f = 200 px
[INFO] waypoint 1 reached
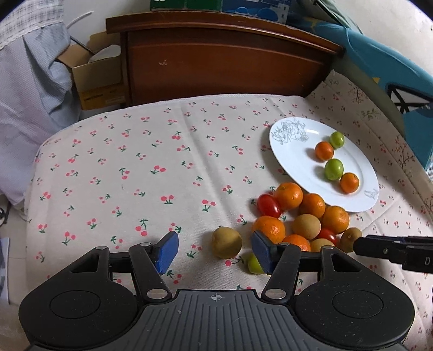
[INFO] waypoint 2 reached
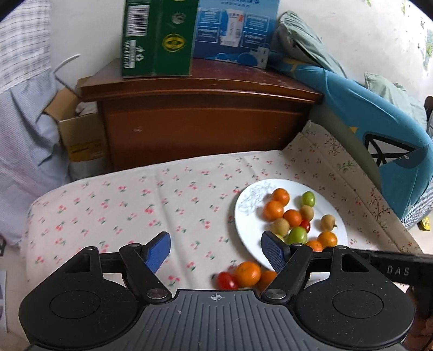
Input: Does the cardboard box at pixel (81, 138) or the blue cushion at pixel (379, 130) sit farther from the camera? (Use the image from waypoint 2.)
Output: cardboard box
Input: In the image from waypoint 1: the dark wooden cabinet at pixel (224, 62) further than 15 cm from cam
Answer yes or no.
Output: Yes.
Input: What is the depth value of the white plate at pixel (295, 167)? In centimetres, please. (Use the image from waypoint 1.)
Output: 25.6
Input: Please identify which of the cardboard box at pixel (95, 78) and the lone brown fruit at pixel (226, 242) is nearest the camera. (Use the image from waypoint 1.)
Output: lone brown fruit
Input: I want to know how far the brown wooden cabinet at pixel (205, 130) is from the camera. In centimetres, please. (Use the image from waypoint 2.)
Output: 39.0
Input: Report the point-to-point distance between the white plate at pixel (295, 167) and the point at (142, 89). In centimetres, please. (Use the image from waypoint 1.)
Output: 29.8
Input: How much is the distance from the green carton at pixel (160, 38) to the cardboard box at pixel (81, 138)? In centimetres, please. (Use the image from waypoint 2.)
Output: 33.6
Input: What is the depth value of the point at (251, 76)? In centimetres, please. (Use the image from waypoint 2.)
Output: 37.0
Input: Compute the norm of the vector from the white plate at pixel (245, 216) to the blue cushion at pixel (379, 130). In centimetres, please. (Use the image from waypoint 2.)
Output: 30.1
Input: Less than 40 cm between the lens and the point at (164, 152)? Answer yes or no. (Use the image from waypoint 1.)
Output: Yes.
